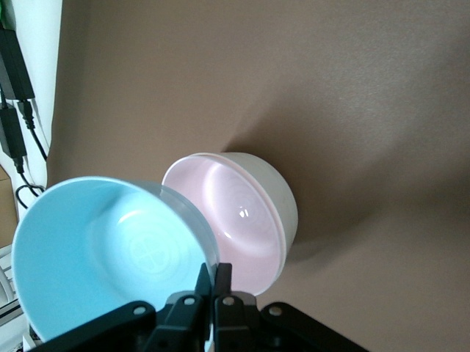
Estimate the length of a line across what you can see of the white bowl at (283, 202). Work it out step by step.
Actual size ~ 9.7 cm
Opposite edges: (203, 152), (283, 267)
Size in the image = sqrt((283 - 203)**2 + (267 - 152)**2) = 140 px
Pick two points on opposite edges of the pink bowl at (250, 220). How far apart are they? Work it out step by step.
Actual size ~ 9.8 cm
Opposite edges: (203, 152), (283, 268)
Size in the image = sqrt((283 - 203)**2 + (268 - 152)**2) = 141 px
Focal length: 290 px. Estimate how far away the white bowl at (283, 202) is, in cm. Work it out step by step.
Depth = focal length * actual size / size in the image = 290 * 9.7 / 140 = 20.1 cm
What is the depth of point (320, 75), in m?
0.189
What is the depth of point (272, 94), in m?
0.215
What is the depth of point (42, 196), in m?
0.146
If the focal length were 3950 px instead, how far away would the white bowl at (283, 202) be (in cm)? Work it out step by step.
Depth = focal length * actual size / size in the image = 3950 * 9.7 / 140 = 273.7 cm
